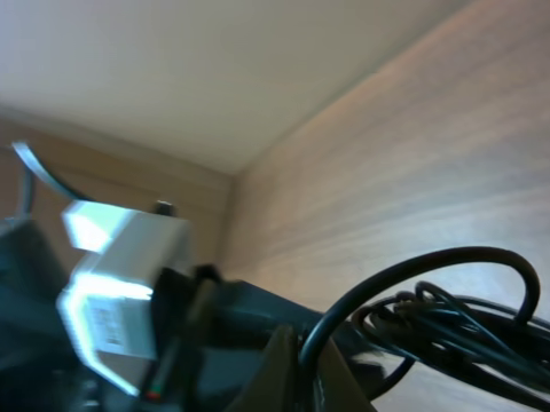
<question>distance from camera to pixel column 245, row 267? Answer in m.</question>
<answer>Somewhere near 0.793 metres.</answer>
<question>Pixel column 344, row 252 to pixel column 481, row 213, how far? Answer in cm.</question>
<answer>Roughly 20.1 centimetres.</answer>
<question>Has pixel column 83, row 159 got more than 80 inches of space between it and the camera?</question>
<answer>nope</answer>
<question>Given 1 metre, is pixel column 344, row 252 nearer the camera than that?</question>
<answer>yep</answer>
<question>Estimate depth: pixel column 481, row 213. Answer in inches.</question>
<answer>That's 12.2 inches.</answer>
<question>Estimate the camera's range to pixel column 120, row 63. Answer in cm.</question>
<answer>The camera is 64.6 centimetres from pixel column 120, row 63.</answer>
